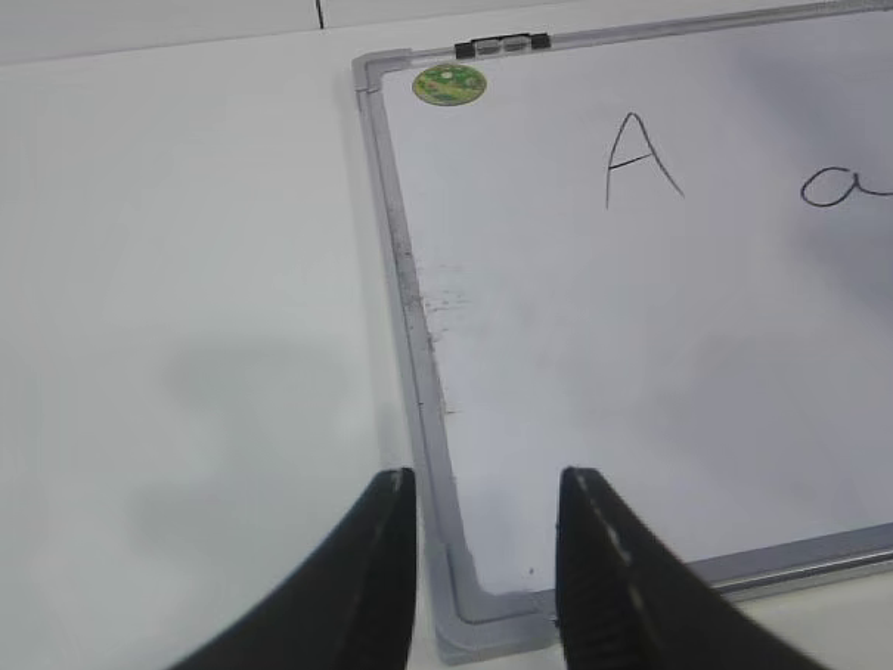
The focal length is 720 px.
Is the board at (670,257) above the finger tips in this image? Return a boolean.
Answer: True.
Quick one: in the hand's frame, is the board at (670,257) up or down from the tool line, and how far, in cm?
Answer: Down 4.5 centimeters.
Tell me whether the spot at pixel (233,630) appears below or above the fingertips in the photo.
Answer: Below.
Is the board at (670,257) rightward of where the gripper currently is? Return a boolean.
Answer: True
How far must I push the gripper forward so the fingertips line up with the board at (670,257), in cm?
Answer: 33.0 centimeters.
